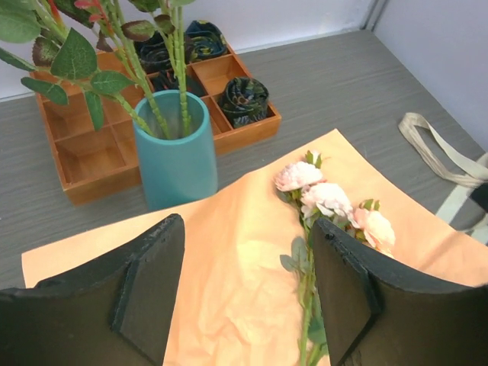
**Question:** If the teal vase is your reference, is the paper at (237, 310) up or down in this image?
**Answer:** down

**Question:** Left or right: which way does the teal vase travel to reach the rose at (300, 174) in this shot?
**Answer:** right

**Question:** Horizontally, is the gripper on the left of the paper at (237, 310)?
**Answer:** No.

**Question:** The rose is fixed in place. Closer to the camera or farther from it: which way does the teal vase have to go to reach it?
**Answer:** farther

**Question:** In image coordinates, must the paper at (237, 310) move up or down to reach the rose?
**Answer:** up

